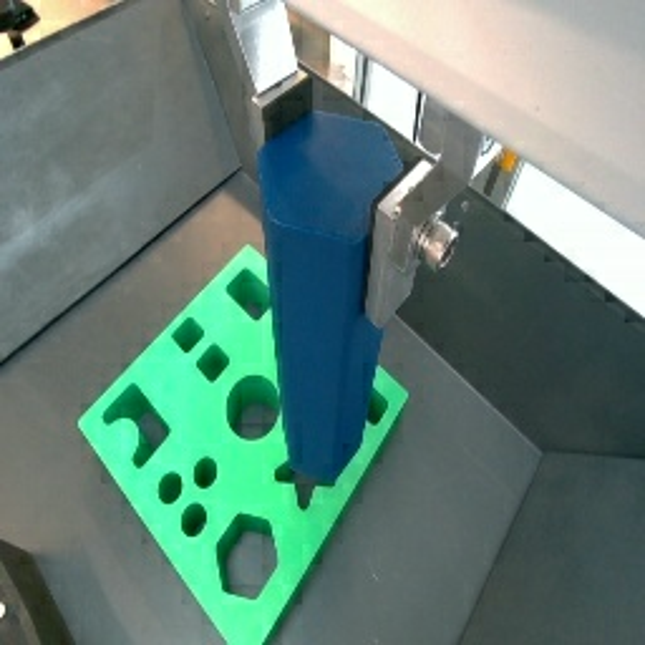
How far is the spot at x=248, y=623 from the spot at x=255, y=253? Give it in millimeters. Answer: 290 millimeters
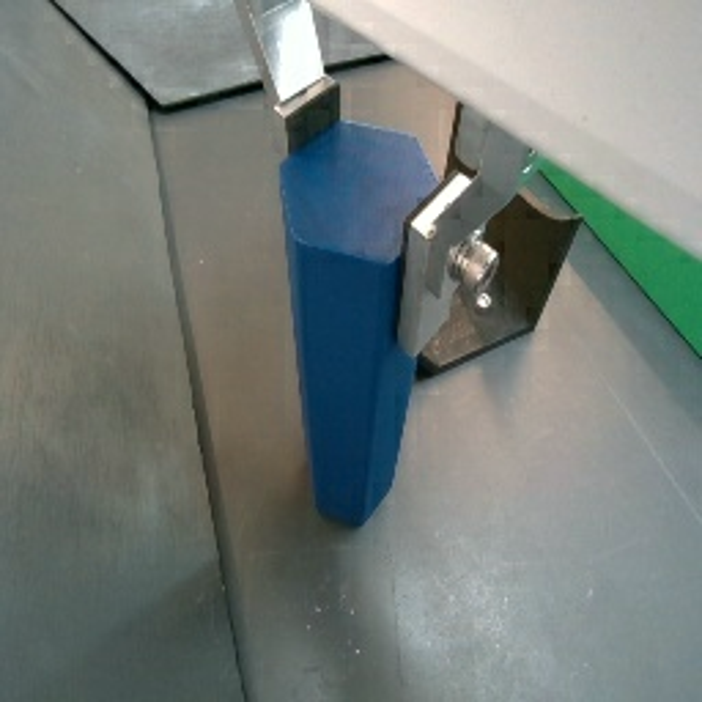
How far is the spot at x=116, y=379 from the spot at x=648, y=607? Give it in millimeters. Answer: 285 millimeters
